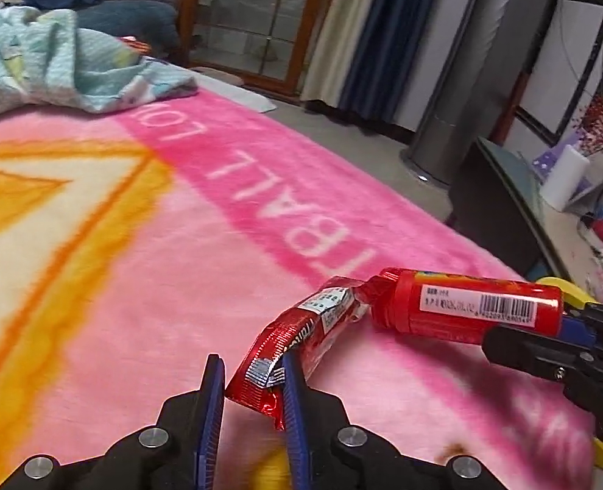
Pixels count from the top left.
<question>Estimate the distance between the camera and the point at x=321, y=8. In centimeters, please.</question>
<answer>about 189.7 cm</answer>
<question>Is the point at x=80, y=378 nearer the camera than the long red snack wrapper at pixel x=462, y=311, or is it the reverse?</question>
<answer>the point at x=80, y=378</answer>
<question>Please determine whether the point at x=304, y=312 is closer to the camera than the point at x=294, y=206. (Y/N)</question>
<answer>Y</answer>
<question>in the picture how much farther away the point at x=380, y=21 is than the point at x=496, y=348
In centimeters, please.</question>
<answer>about 153.1 cm</answer>
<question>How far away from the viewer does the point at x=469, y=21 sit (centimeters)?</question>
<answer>about 145.4 cm</answer>
